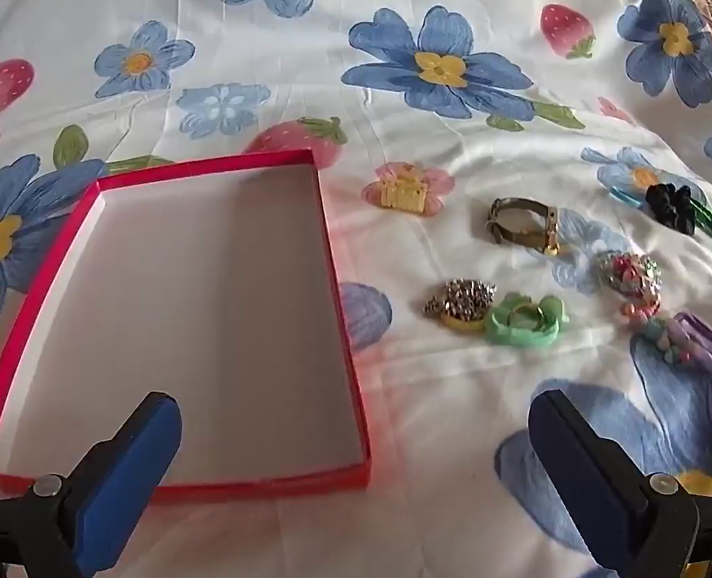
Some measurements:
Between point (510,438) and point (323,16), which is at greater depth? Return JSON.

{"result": "point (323,16)"}

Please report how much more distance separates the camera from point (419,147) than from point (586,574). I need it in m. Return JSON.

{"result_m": 0.272}

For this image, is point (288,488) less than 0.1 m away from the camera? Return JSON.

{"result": false}

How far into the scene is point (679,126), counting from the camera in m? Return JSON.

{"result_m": 0.579}

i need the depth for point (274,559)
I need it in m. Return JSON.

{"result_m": 0.143}

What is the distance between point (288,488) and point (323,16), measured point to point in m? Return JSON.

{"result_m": 0.586}

